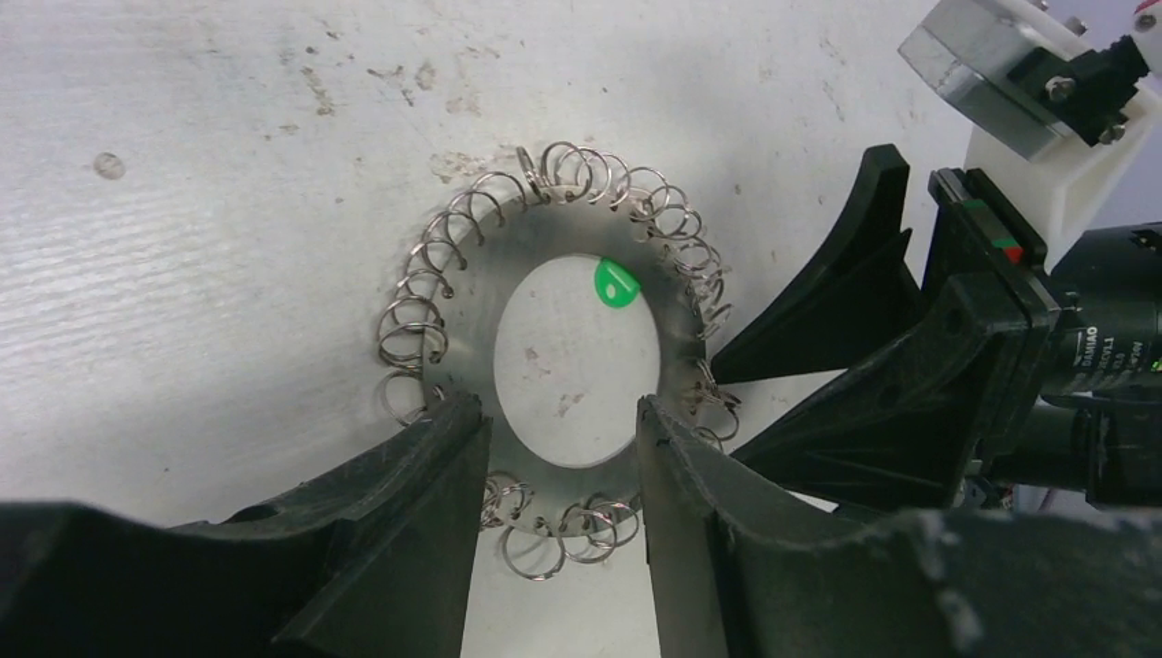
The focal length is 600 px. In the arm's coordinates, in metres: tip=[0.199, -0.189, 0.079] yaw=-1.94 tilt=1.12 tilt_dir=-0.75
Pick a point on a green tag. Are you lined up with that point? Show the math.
Green tag: pixel (615, 284)
Where the gripper would land if it went straight down: (439, 400)
Offset right in the picture ≈ 0.077 m
Offset up in the picture ≈ 0.049 m
Picture right, in the arm's axes = (cos(yaw), sin(yaw)) = (cos(-1.94), sin(-1.94)) = (-0.361, -0.933)
Picture up, in the arm's axes = (-sin(yaw), cos(yaw)) = (0.933, -0.361)
Move = offset right × picture right + offset up × picture up = 0.077 × (-0.361, -0.933) + 0.049 × (0.933, -0.361) = (0.018, -0.090) m
Goal = tip + move = (0.199, -0.189) + (0.018, -0.090) = (0.217, -0.279) m
Length of the move = √(0.018² + (-0.090)²) = 0.092 m
Lined up (within 0.02 m)? 0.092 ≥ 0.02, so no
